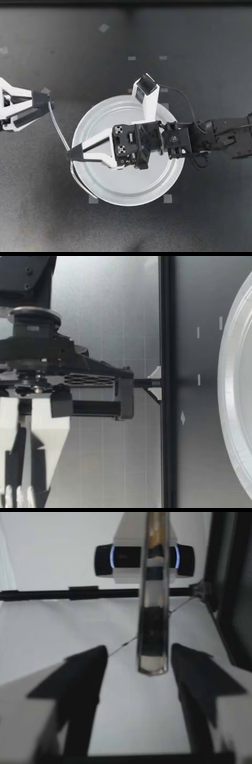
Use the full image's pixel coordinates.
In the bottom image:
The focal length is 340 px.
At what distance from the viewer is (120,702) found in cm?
68.2

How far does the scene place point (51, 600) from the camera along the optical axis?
0.952 metres

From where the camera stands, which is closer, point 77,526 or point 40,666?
point 40,666

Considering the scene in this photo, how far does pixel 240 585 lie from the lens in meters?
0.700

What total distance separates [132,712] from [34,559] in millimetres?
548

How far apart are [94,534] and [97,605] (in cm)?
20.1

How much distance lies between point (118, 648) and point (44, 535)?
394 millimetres

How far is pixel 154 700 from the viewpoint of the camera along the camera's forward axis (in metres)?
0.683

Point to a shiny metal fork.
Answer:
(153, 617)

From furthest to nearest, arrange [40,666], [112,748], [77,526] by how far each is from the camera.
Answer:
1. [77,526]
2. [40,666]
3. [112,748]

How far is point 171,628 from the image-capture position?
2.804ft

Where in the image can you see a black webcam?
(117, 560)

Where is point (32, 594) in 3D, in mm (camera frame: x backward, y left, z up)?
(-943, 261, 121)

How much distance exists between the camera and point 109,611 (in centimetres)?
90.8

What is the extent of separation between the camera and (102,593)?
94.5 cm

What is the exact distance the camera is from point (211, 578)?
91.0 centimetres

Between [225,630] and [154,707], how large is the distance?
0.266 m

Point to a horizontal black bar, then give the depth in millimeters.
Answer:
(65,593), 946 millimeters

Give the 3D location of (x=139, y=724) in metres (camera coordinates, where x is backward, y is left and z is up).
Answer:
(-0.641, -0.026, -0.166)

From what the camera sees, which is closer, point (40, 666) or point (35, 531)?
point (40, 666)
